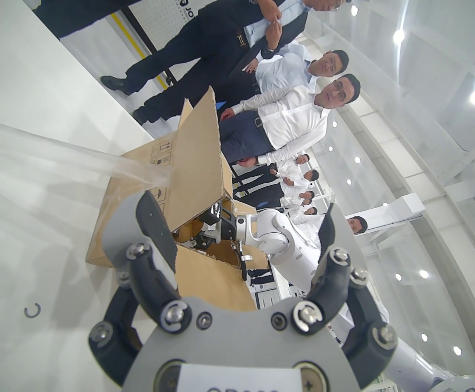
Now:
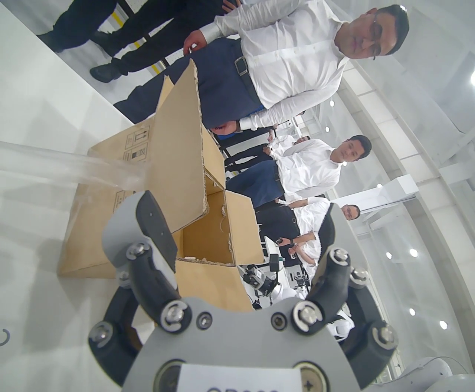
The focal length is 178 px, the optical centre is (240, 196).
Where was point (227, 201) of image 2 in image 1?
[234, 209]
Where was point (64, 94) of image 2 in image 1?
[100, 111]
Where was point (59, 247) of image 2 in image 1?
[89, 237]
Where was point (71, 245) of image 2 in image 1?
[100, 235]
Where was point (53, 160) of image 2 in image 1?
[102, 159]
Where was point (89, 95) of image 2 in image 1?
[119, 113]
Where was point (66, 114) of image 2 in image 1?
[101, 128]
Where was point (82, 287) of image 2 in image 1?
[105, 275]
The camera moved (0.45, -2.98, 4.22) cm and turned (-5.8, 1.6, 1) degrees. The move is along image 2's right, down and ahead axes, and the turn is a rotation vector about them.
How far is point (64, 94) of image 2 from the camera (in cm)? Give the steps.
Match in image 1: (100, 111)
Lens distortion: too large to triangulate
Depth ≈ 31.1 cm
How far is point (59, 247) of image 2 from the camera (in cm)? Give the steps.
Match in image 1: (89, 237)
Lens distortion: too large to triangulate
Depth ≈ 24.9 cm
